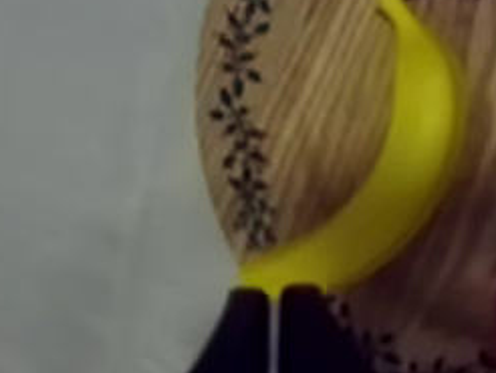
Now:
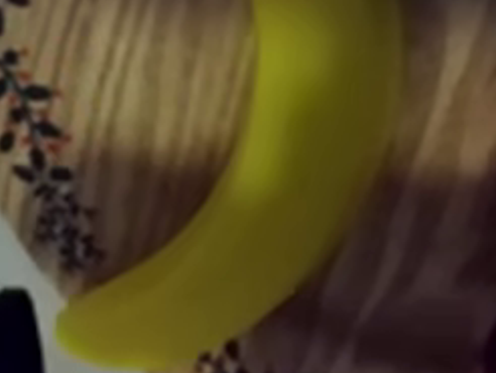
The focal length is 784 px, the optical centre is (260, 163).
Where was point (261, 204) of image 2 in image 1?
[385, 190]
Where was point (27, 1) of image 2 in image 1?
[259, 79]
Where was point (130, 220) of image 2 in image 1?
[297, 218]
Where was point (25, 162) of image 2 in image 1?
[238, 176]
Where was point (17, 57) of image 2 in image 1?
[247, 111]
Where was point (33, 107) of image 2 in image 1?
[250, 142]
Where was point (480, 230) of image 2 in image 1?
out of view
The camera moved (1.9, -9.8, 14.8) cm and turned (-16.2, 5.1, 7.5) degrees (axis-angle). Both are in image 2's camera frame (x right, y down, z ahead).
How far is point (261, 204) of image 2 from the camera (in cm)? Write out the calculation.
In image 1: (385, 190)
Lens distortion: small
Without the rotation = (385, 190) rotated by (16.2, -5.1, -7.5) degrees = (305, -47)
Disparity in y = -47 - 204 = -251 px
Pixels from centre = -47 - 163 = -210 px
Depth = (focal length * move down - pixels from centre * move ahead) / disparity = (784 * (-9.8) - (-210) * 14.8) / (-251) = (-7683.2 - (-3108)) / (-251) = -4575.2 / (-251) = 18.2 cm
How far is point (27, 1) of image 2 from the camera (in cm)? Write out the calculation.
In image 1: (259, 79)
Lens distortion: too large to triangulate
Depth ≈ 20.7 cm
